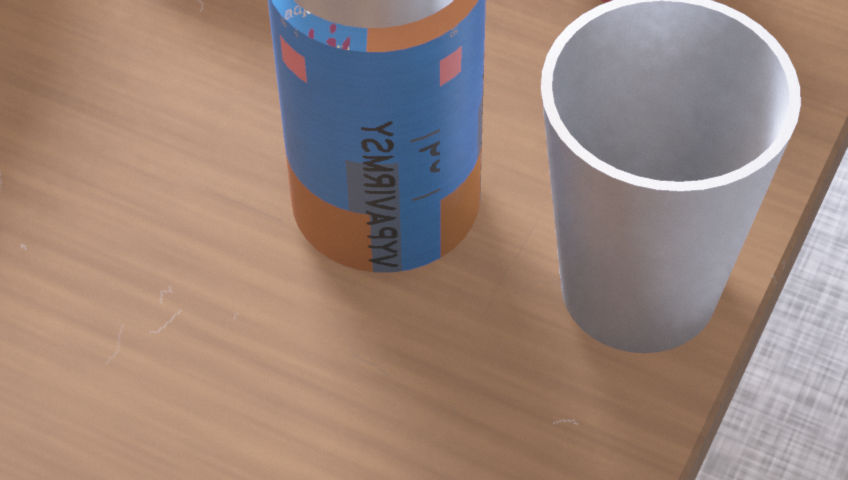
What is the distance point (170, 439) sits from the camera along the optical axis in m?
0.553

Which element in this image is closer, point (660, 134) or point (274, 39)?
point (274, 39)

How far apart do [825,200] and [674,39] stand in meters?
0.890

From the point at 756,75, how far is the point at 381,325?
0.144m

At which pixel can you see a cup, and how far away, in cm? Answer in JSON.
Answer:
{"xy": [660, 125], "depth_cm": 56.0}

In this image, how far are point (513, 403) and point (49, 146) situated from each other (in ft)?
0.616

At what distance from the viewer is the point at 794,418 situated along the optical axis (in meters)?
1.279

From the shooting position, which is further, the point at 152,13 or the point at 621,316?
the point at 152,13

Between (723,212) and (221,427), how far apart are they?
169 mm

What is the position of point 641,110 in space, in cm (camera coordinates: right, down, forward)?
(6.7, -4.0, 55.5)

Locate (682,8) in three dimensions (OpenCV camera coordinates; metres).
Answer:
(0.075, -0.067, 0.524)

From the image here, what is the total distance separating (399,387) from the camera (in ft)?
1.849

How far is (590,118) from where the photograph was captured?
549mm

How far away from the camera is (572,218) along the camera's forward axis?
523 millimetres

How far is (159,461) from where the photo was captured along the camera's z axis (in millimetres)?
549

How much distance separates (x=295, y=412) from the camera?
0.559 m

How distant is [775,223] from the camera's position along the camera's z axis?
0.599m

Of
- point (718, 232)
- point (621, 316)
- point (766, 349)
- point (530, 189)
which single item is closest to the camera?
point (718, 232)
